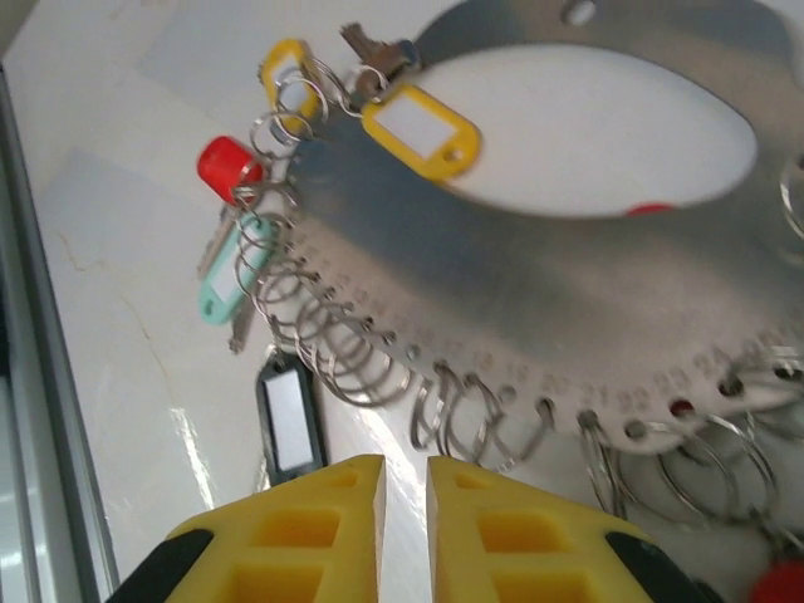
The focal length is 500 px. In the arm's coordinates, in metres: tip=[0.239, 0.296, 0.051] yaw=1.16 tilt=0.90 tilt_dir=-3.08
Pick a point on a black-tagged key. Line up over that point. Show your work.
Black-tagged key: pixel (289, 421)
Going straight down, the gripper lands at: (478, 472)
Offset right in the picture ≈ -0.064 m
Offset up in the picture ≈ 0.015 m
Picture right, in the arm's axes = (cos(yaw), sin(yaw)) = (cos(1.16), sin(1.16)) = (0.399, 0.917)
Picture up, in the arm's axes = (-sin(yaw), cos(yaw)) = (-0.917, 0.399)
Move = offset right × picture right + offset up × picture up = -0.064 × (0.399, 0.917) + 0.015 × (-0.917, 0.399) = (-0.039, -0.053) m
Target = tip + move = (0.239, 0.296) + (-0.039, -0.053) = (0.200, 0.243) m
Length of the move = √((-0.039)² + (-0.053)²) = 0.066 m
Lined up to begin with (within 0.02 m)? 0.066 ≥ 0.02, so no
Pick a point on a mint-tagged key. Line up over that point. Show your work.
Mint-tagged key: pixel (236, 279)
Going straight down, the gripper lands at: (478, 472)
Offset right in the picture ≈ -0.096 m
Offset up in the picture ≈ 0.067 m
Picture right, in the arm's axes = (cos(yaw), sin(yaw)) = (cos(1.16), sin(1.16)) = (0.399, 0.917)
Picture up, in the arm's axes = (-sin(yaw), cos(yaw)) = (-0.917, 0.399)
Move = offset right × picture right + offset up × picture up = -0.096 × (0.399, 0.917) + 0.067 × (-0.917, 0.399) = (-0.100, -0.061) m
Target = tip + move = (0.239, 0.296) + (-0.100, -0.061) = (0.139, 0.235) m
Length of the move = √((-0.100)² + (-0.061)²) = 0.117 m
Lined up to begin with (within 0.02 m)? 0.117 ≥ 0.02, so no
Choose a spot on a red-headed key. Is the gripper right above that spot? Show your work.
Red-headed key: pixel (226, 163)
Going straight down, the gripper lands at: (478, 472)
Offset right in the picture ≈ -0.107 m
Offset up in the picture ≈ 0.121 m
Picture right, in the arm's axes = (cos(yaw), sin(yaw)) = (cos(1.16), sin(1.16)) = (0.399, 0.917)
Picture up, in the arm's axes = (-sin(yaw), cos(yaw)) = (-0.917, 0.399)
Move = offset right × picture right + offset up × picture up = -0.107 × (0.399, 0.917) + 0.121 × (-0.917, 0.399) = (-0.154, -0.050) m
Target = tip + move = (0.239, 0.296) + (-0.154, -0.050) = (0.085, 0.246) m
Length of the move = √((-0.154)² + (-0.050)²) = 0.162 m
Lined up (within 0.02 m)? 0.162 ≥ 0.02, so no
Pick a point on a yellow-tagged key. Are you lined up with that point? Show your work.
Yellow-tagged key: pixel (421, 132)
Going straight down, the gripper lands at: (478, 472)
Offset right in the picture ≈ -0.014 m
Offset up in the picture ≈ 0.103 m
Picture right, in the arm's axes = (cos(yaw), sin(yaw)) = (cos(1.16), sin(1.16)) = (0.399, 0.917)
Picture up, in the arm's axes = (-sin(yaw), cos(yaw)) = (-0.917, 0.399)
Move = offset right × picture right + offset up × picture up = -0.014 × (0.399, 0.917) + 0.103 × (-0.917, 0.399) = (-0.100, 0.028) m
Target = tip + move = (0.239, 0.296) + (-0.100, 0.028) = (0.139, 0.324) m
Length of the move = √((-0.100)² + 0.028²) = 0.104 m
Lined up (within 0.02 m)? 0.104 ≥ 0.02, so no
